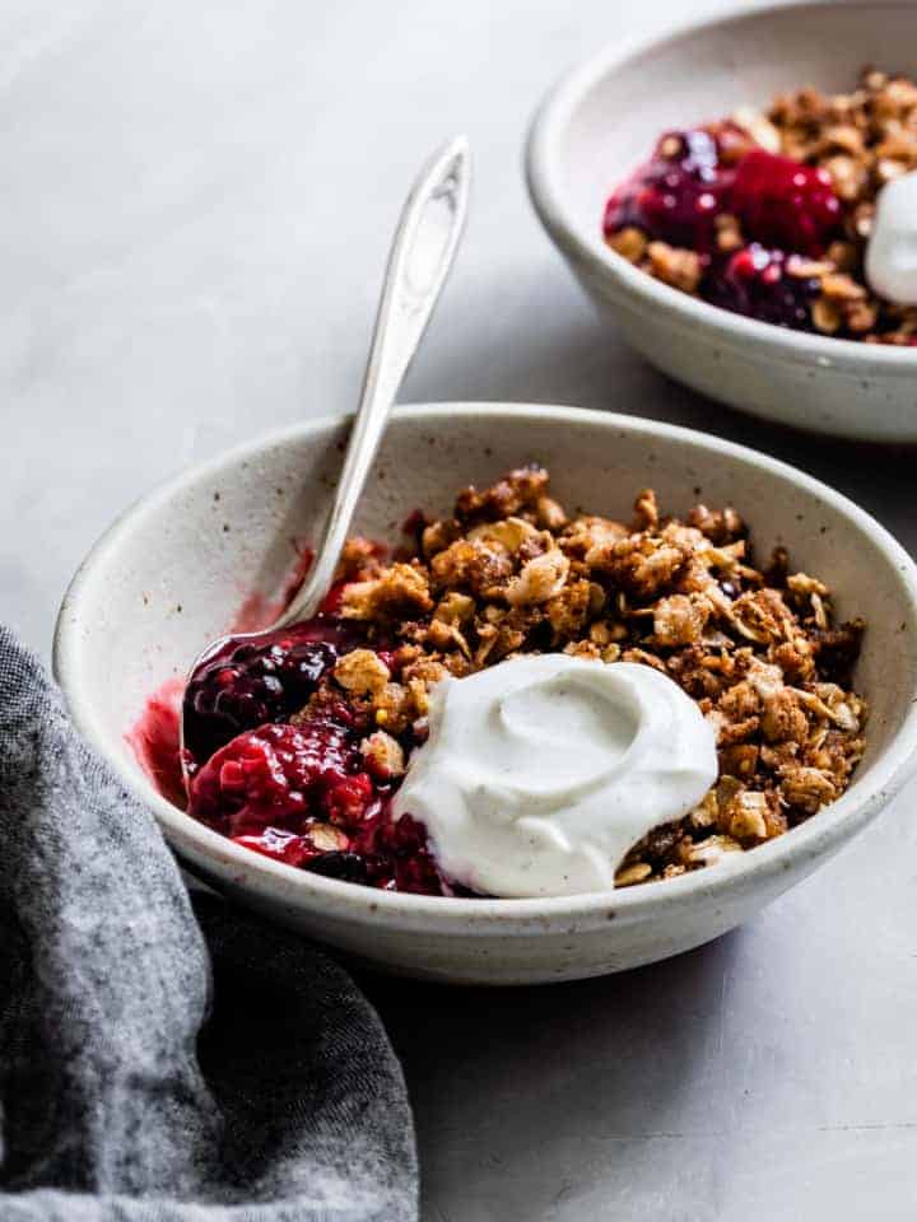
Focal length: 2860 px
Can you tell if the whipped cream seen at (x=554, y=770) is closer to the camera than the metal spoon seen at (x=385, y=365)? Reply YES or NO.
YES
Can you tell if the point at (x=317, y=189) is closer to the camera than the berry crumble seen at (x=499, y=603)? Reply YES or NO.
NO
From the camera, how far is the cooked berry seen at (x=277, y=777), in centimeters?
about 47.0 cm
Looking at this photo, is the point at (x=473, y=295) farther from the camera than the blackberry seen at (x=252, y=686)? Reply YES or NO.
YES
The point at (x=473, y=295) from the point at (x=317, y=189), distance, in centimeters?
about 6.6 cm
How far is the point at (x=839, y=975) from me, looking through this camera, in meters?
about 0.483 m
